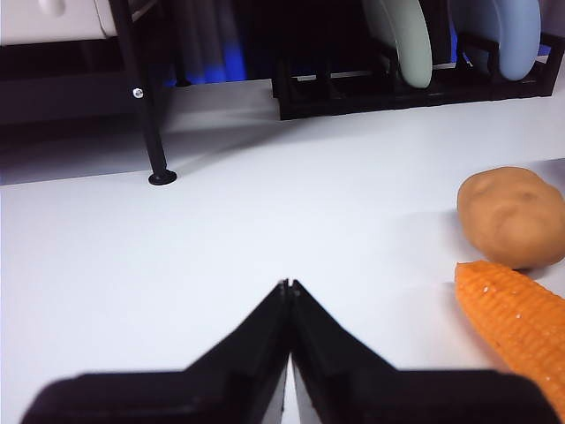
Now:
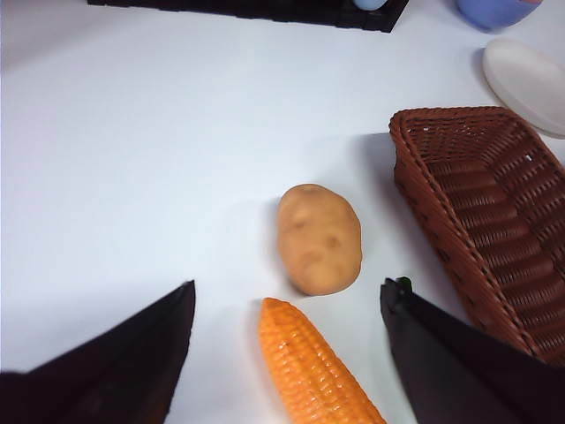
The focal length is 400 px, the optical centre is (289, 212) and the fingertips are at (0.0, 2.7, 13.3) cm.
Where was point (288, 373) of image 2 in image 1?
[500, 312]
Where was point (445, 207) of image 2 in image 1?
out of view
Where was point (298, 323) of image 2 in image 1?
[502, 269]
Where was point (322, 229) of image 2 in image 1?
[510, 187]
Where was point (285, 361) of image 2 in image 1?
[494, 301]
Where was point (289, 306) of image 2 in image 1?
[487, 262]
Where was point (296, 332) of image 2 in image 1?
[501, 274]
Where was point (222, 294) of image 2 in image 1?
[409, 278]
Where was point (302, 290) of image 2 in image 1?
[501, 260]
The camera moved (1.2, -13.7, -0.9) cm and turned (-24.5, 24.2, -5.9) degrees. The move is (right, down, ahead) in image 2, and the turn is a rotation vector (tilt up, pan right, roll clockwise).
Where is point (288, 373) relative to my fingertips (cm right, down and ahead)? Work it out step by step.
In image 1: (500, 312)
Lens distortion: small
Without the rotation = (500, 312) rotated by (24.5, -24.2, 5.9) degrees = (309, 145)
Disparity in y = 145 - 373 = -228 px
Pixels from centre = 145 - 212 = -67 px
Depth = (focal length * move down - pixels from centre * move ahead) / disparity = (400 * (-13.7) - (-67) * (-0.9)) / (-228) = (-5480 - 60.3) / (-228) = -5540.3 / (-228) = 24.3 cm
Right of the camera = (x - centre x) * depth / focal length = (288 - 289) * 24.3 / 400 = -0.1 cm
Down from the camera = (y - centre y) * depth / focal length = (373 - 212) * 24.3 / 400 = 9.8 cm
Offset = (right, down, depth) - fingertips = (-0.1, 9.8, 24.3) - (0.0, 2.7, 13.3) = (-0.1, 7.1, 11.0) cm
If I closed now, would that point be between the fingertips? no
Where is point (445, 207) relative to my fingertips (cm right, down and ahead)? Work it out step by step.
In image 1: out of view, so can't triangulate
Depth by eye ≈ 31.4 cm
Right of the camera = (x - centre x) * depth / focal length = (445 - 289) * 31.4 / 400 = 12.2 cm
Down from the camera = (y - centre y) * depth / focal length = (207 - 212) * 31.4 / 400 = -0.4 cm
Offset = (right, down, depth) - fingertips = (12.2, -0.4, 31.4) - (0.0, 2.7, 13.3) = (12.2, -3.1, 18.1) cm
If I closed now, would that point be between the fingertips? no
